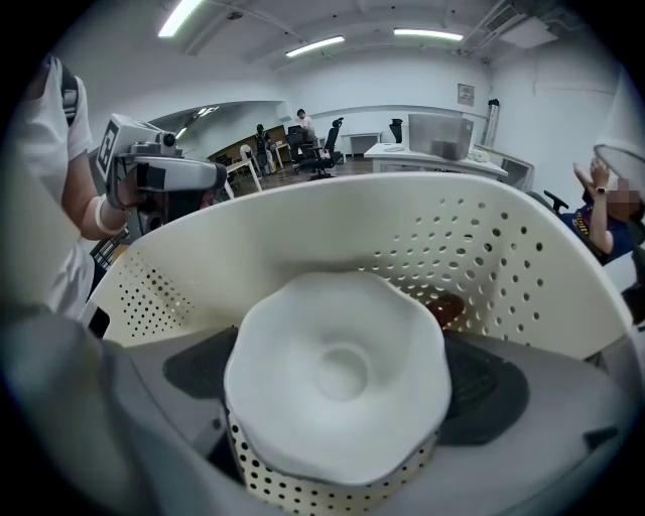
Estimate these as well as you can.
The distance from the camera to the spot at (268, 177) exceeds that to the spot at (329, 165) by 5.2 ft.
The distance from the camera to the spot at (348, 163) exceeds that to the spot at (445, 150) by 9.8 ft.
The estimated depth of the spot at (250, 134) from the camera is 13.2 ft.
